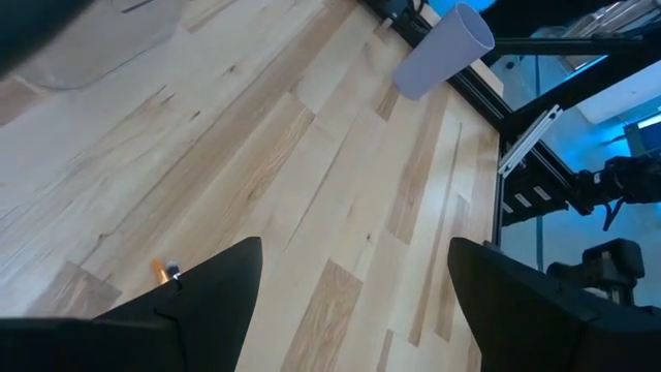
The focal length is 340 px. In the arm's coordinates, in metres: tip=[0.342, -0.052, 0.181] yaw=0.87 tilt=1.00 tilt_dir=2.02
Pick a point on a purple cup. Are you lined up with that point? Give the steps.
Purple cup: at (458, 41)
Where the gripper would land, going straight down: (210, 323)
Error right in the image ~ 0.222 m
Error up in the image ~ 0.345 m
Image right, in the arm's axes = (cos(yaw), sin(yaw)) = (cos(0.87), sin(0.87)) = (0.645, 0.764)
Image up, in the arm's axes = (-sin(yaw), cos(yaw)) = (-0.764, 0.645)
Move = error right * image right + error up * image up = 0.222 * (0.645, 0.764) + 0.345 * (-0.764, 0.645) = (-0.120, 0.392) m
New position = tip + move = (0.342, -0.052) + (-0.120, 0.392) = (0.222, 0.340) m
Length of the move = sqrt((-0.120)**2 + 0.392**2) = 0.410 m
Lined up (within 0.02 m)? 0.410 >= 0.02, so no
